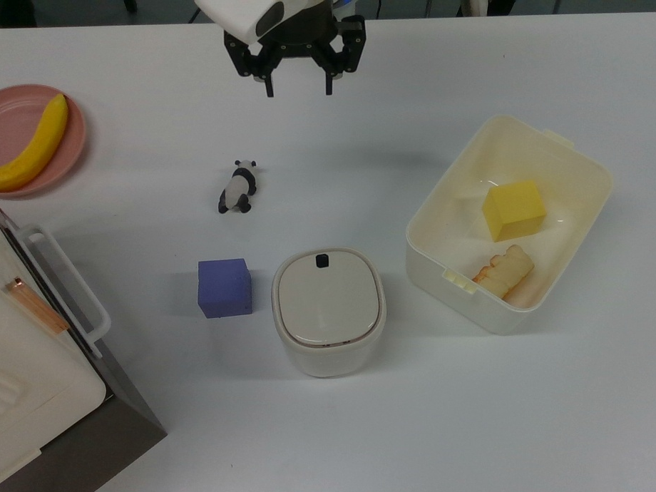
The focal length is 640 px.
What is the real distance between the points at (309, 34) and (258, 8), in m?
0.09
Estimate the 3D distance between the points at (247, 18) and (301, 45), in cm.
13.6
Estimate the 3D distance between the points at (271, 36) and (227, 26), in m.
0.08
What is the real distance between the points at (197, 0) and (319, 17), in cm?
11.2
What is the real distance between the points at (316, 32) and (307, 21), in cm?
2.3
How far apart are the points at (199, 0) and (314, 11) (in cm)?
10.1
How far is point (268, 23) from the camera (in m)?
0.52
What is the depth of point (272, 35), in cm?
58.6
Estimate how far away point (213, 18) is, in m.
0.52
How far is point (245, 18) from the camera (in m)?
0.50
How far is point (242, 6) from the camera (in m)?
0.50
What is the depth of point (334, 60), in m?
0.68
